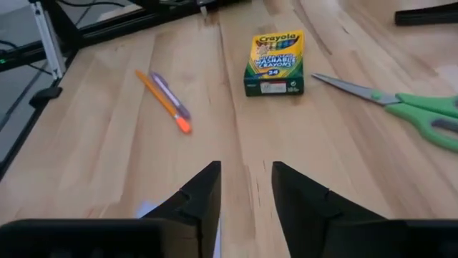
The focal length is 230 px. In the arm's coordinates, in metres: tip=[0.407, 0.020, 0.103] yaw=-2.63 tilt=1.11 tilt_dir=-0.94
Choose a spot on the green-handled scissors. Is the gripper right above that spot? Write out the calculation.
Green-handled scissors: pixel (430, 112)
Going straight down, the gripper lands at: (272, 242)
Offset right in the image: about 0.163 m
Offset up in the image: about 0.100 m
Image right, in the arm's axes = (cos(yaw), sin(yaw)) = (cos(-2.63), sin(-2.63)) = (-0.872, -0.490)
Image up, in the arm's axes = (-sin(yaw), cos(yaw)) = (0.490, -0.872)
Move = offset right * image right + offset up * image up = 0.163 * (-0.872, -0.490) + 0.100 * (0.490, -0.872) = (-0.093, -0.167) m
Goal = tip + move = (0.407, 0.020) + (-0.093, -0.167) = (0.314, -0.147) m
Length of the move = sqrt((-0.093)^2 + (-0.167)^2) = 0.191 m
Lined up (within 0.02 m)? 0.191 >= 0.02, so no
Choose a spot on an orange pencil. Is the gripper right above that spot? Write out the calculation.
Orange pencil: pixel (183, 125)
Going straight down, the gripper lands at: (272, 242)
Offset right in the image: about -0.091 m
Offset up in the image: about 0.140 m
Image right, in the arm's axes = (cos(yaw), sin(yaw)) = (cos(-2.63), sin(-2.63)) = (-0.872, -0.490)
Image up, in the arm's axes = (-sin(yaw), cos(yaw)) = (0.490, -0.872)
Move = offset right * image right + offset up * image up = -0.091 * (-0.872, -0.490) + 0.140 * (0.490, -0.872) = (0.148, -0.077) m
Goal = tip + move = (0.407, 0.020) + (0.148, -0.077) = (0.555, -0.057) m
Length of the move = sqrt(0.148^2 + (-0.077)^2) = 0.167 m
Lined up (within 0.02 m)? 0.167 >= 0.02, so no
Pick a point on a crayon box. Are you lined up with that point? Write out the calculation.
Crayon box: pixel (274, 71)
Going straight down, the gripper lands at: (272, 242)
Offset right in the image: about 0.029 m
Offset up in the image: about 0.184 m
Image right, in the arm's axes = (cos(yaw), sin(yaw)) = (cos(-2.63), sin(-2.63)) = (-0.872, -0.490)
Image up, in the arm's axes = (-sin(yaw), cos(yaw)) = (0.490, -0.872)
Move = offset right * image right + offset up * image up = 0.029 * (-0.872, -0.490) + 0.184 * (0.490, -0.872) = (0.065, -0.175) m
Goal = tip + move = (0.407, 0.020) + (0.065, -0.175) = (0.472, -0.155) m
Length of the move = sqrt(0.065^2 + (-0.175)^2) = 0.187 m
Lined up (within 0.02 m)? 0.187 >= 0.02, so no
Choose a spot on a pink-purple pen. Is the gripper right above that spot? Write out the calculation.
Pink-purple pen: pixel (156, 78)
Going straight down, the gripper lands at: (272, 242)
Offset right in the image: about -0.151 m
Offset up in the image: about 0.252 m
Image right, in the arm's axes = (cos(yaw), sin(yaw)) = (cos(-2.63), sin(-2.63)) = (-0.872, -0.490)
Image up, in the arm's axes = (-sin(yaw), cos(yaw)) = (0.490, -0.872)
Move = offset right * image right + offset up * image up = -0.151 * (-0.872, -0.490) + 0.252 * (0.490, -0.872) = (0.255, -0.146) m
Goal = tip + move = (0.407, 0.020) + (0.255, -0.146) = (0.662, -0.126) m
Length of the move = sqrt(0.255^2 + (-0.146)^2) = 0.294 m
Lined up (within 0.02 m)? 0.294 >= 0.02, so no
